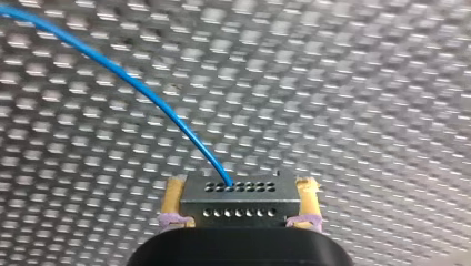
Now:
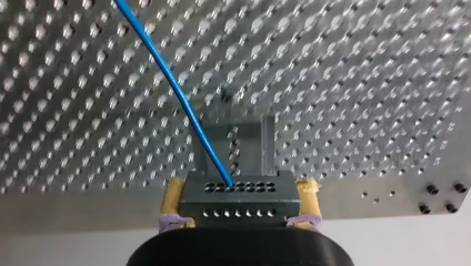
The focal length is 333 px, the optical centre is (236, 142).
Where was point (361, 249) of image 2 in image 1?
out of view
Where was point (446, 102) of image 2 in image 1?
out of view
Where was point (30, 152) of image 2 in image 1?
out of view
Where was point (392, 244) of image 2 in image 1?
out of view
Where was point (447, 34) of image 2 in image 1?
out of view
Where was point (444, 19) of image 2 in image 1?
out of view
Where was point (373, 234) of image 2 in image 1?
out of view
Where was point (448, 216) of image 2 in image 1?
out of view
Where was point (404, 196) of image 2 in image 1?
out of view
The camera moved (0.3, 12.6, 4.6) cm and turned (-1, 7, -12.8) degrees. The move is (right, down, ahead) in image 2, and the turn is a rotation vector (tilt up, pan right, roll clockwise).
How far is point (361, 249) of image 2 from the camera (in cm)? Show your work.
Same point in image 1: out of view, so can't triangulate
Estimated depth ≈ 41.2 cm
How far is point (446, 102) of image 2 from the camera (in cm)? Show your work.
Same point in image 1: out of view, so can't triangulate
Estimated depth ≈ 29.8 cm
